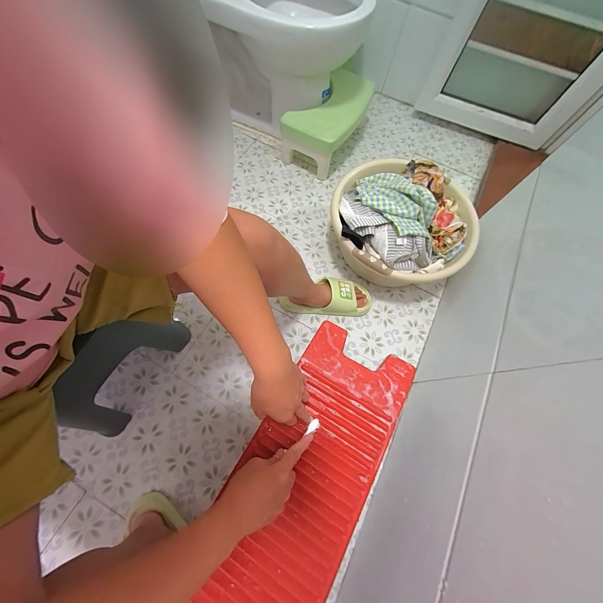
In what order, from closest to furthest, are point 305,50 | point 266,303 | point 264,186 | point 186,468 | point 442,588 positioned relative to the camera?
point 266,303
point 442,588
point 186,468
point 305,50
point 264,186

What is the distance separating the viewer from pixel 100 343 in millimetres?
548

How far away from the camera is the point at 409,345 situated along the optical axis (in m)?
0.78

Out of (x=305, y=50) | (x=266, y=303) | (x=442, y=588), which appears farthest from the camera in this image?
(x=305, y=50)

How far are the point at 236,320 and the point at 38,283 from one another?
166mm

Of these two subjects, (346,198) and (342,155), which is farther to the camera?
(342,155)

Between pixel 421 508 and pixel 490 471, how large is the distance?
11.24 inches

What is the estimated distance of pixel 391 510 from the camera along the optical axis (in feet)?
1.99

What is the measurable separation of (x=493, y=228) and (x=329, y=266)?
1.751 ft

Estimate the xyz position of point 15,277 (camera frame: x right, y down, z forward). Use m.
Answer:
(-0.214, -0.018, 0.191)

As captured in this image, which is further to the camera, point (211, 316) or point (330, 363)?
point (211, 316)

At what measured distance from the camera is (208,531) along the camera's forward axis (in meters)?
0.27

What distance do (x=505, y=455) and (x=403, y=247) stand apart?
0.49 meters

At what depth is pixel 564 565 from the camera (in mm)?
296

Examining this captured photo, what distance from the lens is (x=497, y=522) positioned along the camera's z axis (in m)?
0.35

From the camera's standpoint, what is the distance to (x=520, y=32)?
0.81m

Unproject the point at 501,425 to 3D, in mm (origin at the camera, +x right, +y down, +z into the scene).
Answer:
(322, 200, 411)

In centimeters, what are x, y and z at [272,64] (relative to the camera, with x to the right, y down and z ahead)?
(-9.3, -76.2, 81.8)

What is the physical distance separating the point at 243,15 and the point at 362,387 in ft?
3.44

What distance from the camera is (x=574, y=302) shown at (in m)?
0.63

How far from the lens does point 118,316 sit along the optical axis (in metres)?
0.41

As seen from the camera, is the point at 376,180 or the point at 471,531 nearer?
the point at 471,531

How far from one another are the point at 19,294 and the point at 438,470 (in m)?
0.81
